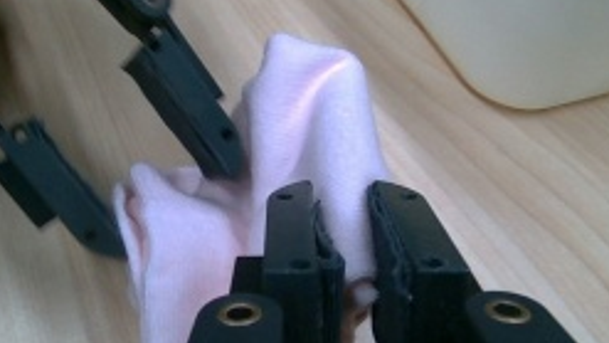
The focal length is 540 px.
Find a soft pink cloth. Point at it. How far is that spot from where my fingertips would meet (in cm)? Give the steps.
Where the fingertips would meet: pixel (339, 221), depth ≈ 11.2 cm
Soft pink cloth: pixel (191, 218), depth ≈ 10.7 cm
Ahead = object depth - fingertip depth = 10.7 - 11.2 = -0.5 cm
Right of the fingertips ≈ -3.0 cm
Down from the fingertips ≈ -0.1 cm
Distance = √(ahead² + right² + down²) = √((-0.5)² + (-3.0)² + (-0.1)²) = 3.0 cm
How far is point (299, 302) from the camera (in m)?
0.072
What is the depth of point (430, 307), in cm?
7.2
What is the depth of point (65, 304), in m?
0.147
